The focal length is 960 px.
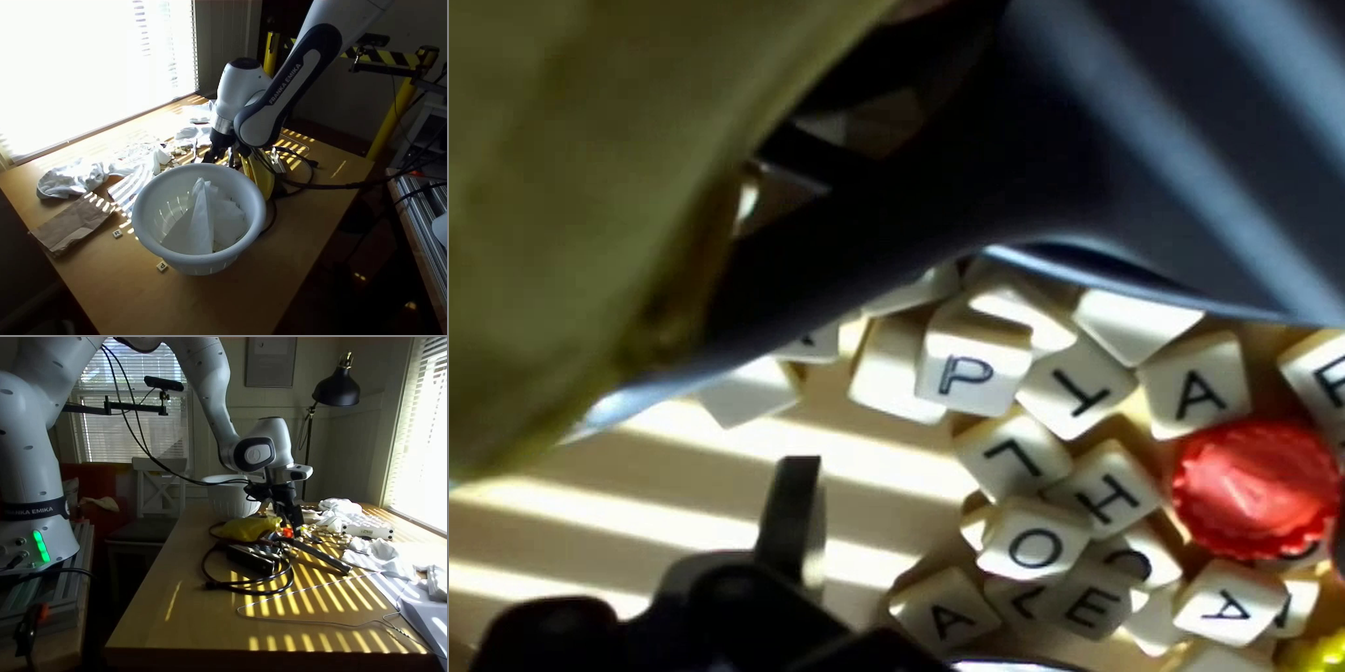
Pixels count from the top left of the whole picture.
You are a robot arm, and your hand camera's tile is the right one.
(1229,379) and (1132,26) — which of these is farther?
(1229,379)

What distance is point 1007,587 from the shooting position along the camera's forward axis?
0.207 meters

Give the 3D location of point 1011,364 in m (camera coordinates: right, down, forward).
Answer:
(0.020, 0.005, 0.168)

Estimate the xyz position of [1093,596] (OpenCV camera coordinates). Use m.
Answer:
(0.042, 0.055, 0.201)

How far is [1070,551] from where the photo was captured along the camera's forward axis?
194 millimetres

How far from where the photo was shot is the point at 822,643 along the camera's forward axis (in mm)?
98

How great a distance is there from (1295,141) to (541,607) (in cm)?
10.9

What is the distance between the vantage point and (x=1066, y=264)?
0.493ft

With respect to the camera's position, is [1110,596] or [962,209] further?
[1110,596]

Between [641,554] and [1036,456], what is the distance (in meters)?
0.090

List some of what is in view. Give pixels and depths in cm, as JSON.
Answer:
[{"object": "red bottle cap", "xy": [1254, 487], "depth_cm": 18.5}]

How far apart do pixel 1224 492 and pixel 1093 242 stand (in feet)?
0.226

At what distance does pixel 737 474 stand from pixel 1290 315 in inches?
4.38

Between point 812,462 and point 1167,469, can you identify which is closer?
point 812,462

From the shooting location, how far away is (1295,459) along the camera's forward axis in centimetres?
18.0

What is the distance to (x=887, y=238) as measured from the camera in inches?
5.37

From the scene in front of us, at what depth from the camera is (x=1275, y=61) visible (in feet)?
0.399

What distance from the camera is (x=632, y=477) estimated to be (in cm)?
19.8
